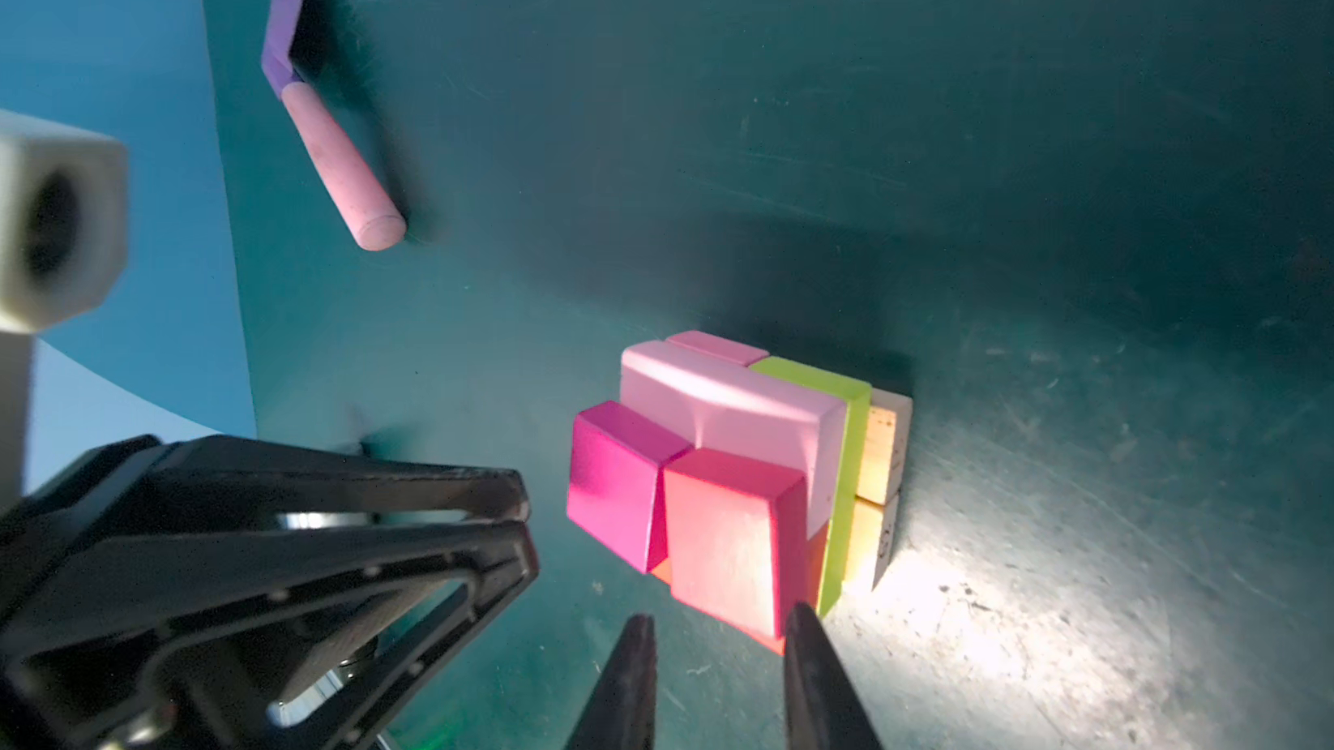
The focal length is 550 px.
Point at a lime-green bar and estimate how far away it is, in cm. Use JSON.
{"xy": [848, 390], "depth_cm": 13.6}
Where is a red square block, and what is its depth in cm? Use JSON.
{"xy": [735, 501], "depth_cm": 11.6}
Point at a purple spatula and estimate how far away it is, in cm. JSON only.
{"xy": [362, 200], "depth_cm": 28.7}
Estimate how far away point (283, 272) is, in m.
0.441
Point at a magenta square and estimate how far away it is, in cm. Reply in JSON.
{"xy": [622, 447], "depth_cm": 13.5}
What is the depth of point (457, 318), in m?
0.287
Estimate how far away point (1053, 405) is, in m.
0.130
